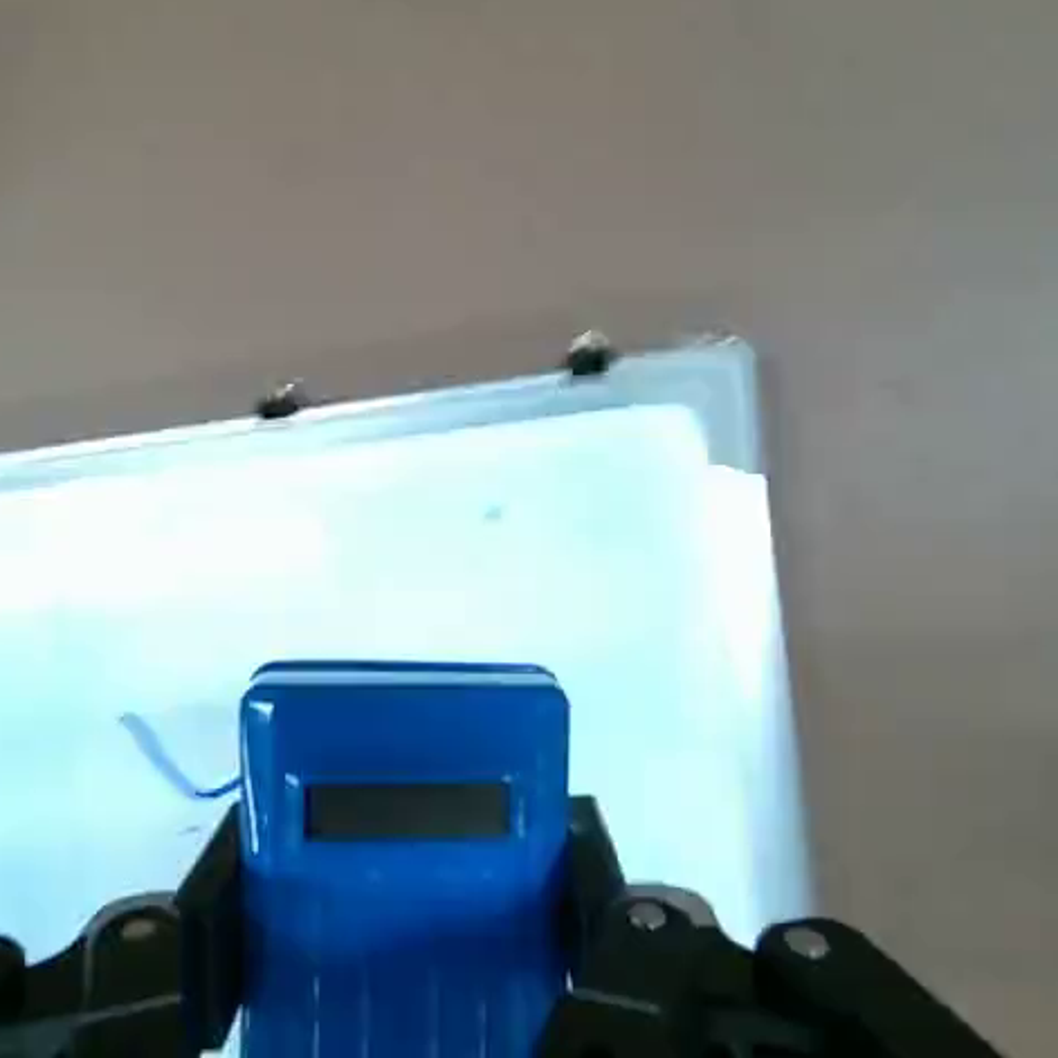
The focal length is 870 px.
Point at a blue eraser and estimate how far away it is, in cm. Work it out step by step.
Pixel: (403, 787)
Edge pixels: (243, 860), (562, 860)
Span in pixels = 562 - 243 = 319 px
Physical span ≈ 4.8 cm
Depth = focal length × physical span / span in pixels = 870 × 4.8 / 319 = 13.1 cm
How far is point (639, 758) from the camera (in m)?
0.30
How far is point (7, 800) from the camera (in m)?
0.35
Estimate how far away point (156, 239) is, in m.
0.36
